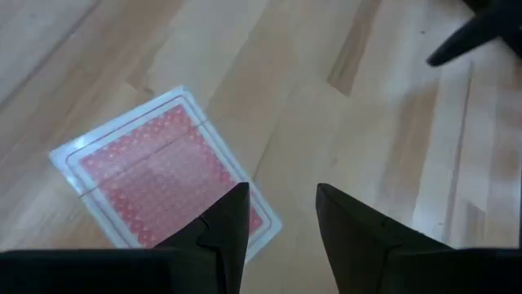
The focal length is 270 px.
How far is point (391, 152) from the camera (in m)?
0.212
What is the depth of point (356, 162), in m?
0.196
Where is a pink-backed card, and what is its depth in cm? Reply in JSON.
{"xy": [149, 167], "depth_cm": 14.0}
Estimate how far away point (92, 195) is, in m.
0.127
